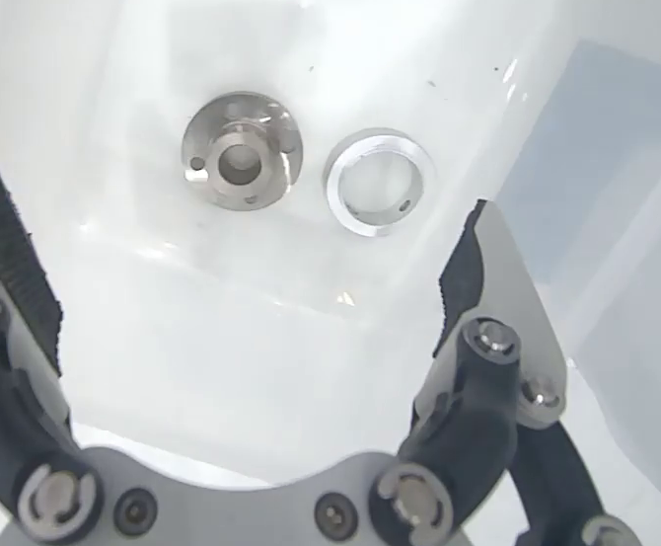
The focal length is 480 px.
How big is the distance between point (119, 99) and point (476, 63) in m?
0.16

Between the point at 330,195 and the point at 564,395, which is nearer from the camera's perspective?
the point at 564,395

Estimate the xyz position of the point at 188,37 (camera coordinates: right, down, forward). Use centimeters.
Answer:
(-6.0, -10.2, 18.6)

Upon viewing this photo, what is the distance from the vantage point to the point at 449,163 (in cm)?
23.1

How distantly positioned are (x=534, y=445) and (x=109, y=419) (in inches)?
10.67

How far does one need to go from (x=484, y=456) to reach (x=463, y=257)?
5.4 cm

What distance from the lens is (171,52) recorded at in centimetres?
18.8

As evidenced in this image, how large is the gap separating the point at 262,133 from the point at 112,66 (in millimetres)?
76

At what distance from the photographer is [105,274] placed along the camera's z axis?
0.790 feet

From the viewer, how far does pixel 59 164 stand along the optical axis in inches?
8.15

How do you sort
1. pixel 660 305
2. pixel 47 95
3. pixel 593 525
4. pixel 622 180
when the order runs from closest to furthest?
pixel 593 525 → pixel 47 95 → pixel 622 180 → pixel 660 305

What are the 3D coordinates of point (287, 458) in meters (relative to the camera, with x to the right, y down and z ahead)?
(-0.028, 0.115, 0.320)

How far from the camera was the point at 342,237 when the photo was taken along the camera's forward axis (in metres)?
0.24

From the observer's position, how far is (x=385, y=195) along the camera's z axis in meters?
0.23

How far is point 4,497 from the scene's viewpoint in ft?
0.20

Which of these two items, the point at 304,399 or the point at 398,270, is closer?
the point at 398,270

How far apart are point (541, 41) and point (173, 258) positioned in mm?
199

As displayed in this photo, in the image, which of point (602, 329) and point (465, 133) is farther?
point (602, 329)

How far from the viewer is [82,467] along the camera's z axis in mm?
61

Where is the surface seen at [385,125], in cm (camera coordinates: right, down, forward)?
(2.6, -6.7, 21.9)

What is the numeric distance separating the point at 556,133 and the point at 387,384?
16.0 cm

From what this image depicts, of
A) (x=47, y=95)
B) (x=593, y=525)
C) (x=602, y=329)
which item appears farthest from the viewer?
(x=602, y=329)

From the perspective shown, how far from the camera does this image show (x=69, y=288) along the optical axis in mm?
243
